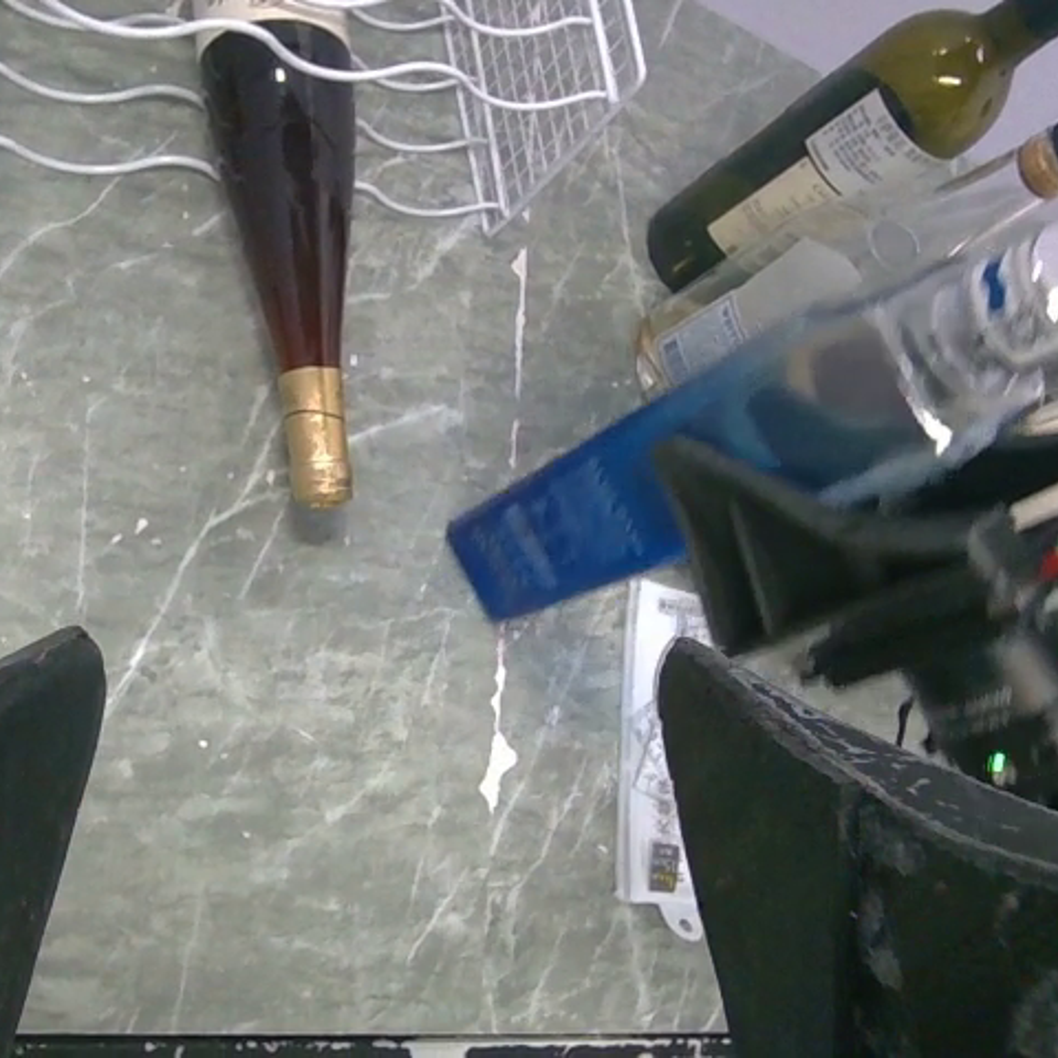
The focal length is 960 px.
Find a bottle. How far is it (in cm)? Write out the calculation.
Position in the image: (904, 109)
Edge pixels: (833, 73), (911, 177)
Size in pixels = sqrt((911 - 833)^2 + (177 - 73)^2) = 130 px
Actual size: about 6.8 cm
Distance = focal length * actual size / size in pixels = 960 * 6.8 / 130 = 50.2 cm
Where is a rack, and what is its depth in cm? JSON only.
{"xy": [541, 67], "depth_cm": 51.8}
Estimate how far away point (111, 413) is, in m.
0.44
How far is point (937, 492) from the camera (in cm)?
32.2
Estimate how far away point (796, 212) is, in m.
0.53
